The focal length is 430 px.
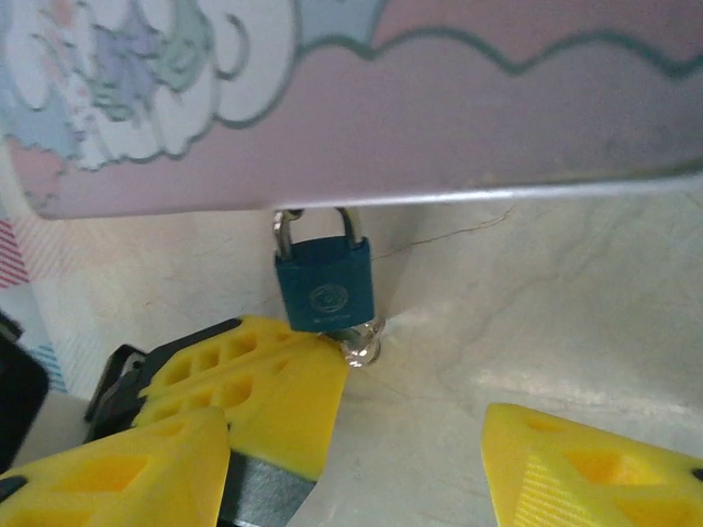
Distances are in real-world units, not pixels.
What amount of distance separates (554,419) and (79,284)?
16.13 inches

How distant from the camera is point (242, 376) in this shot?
129mm

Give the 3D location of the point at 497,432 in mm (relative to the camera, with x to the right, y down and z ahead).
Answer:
(30, 33, 85)

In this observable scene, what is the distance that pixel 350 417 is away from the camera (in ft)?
0.576

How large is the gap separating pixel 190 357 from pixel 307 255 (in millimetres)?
64

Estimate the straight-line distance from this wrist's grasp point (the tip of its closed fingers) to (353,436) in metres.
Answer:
0.092

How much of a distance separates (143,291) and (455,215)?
23.6 centimetres

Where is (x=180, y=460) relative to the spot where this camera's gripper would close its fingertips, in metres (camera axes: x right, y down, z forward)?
(-0.029, -0.003, -0.022)

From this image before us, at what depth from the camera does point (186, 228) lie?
0.224 m

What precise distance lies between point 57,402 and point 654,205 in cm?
17.7

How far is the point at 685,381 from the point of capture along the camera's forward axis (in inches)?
3.70

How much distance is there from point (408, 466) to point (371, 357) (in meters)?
0.045

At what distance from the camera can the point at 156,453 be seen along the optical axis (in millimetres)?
70

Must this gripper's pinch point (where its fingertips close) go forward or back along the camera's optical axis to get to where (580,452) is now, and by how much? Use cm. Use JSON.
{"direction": "back", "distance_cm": 2.3}

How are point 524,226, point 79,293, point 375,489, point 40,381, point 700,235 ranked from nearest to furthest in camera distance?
point 700,235 < point 524,226 < point 40,381 < point 375,489 < point 79,293

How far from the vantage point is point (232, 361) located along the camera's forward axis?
13.7cm

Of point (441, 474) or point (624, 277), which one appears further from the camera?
point (441, 474)

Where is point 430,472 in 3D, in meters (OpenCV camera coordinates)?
(0.030, 0.074, 0.154)

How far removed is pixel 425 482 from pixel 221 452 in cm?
9.5

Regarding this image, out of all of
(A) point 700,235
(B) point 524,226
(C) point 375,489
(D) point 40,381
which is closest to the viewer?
(A) point 700,235

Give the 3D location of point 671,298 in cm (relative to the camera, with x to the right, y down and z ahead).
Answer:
(7.0, 0.7, 9.1)

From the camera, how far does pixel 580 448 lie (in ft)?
0.229

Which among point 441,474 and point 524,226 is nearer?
point 524,226

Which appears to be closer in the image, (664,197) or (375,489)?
(664,197)

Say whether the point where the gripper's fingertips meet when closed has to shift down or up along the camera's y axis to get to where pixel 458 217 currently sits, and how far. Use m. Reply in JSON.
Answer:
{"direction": "up", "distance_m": 0.048}

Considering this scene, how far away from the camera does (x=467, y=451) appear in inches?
5.51

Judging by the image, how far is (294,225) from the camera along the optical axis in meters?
0.166
